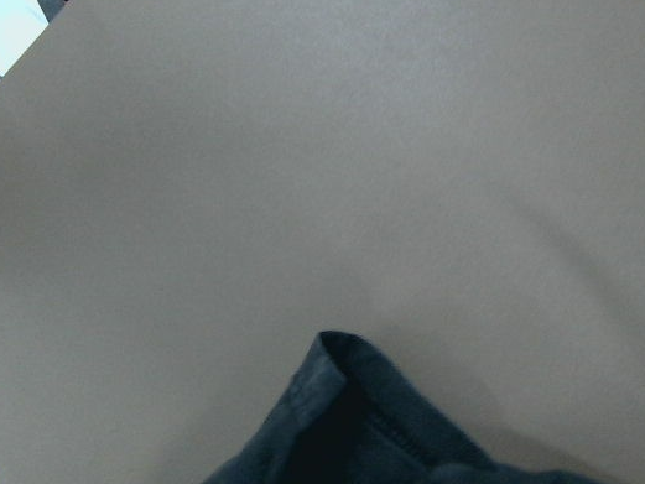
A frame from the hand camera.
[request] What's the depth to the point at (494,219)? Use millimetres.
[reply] The z-distance from the camera to the point at (494,219) is 251 millimetres.
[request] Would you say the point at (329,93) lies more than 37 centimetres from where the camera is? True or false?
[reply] false
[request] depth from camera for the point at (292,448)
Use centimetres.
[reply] The point at (292,448) appears at a camera distance of 25.3 centimetres.
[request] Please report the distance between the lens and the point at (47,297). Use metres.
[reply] Relative to the camera, the point at (47,297) sits at a depth of 0.308 metres.
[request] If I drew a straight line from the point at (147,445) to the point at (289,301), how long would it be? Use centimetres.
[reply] The actual distance between the point at (147,445) and the point at (289,301) is close to 9.9 centimetres.
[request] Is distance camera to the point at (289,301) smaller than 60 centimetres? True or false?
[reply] true
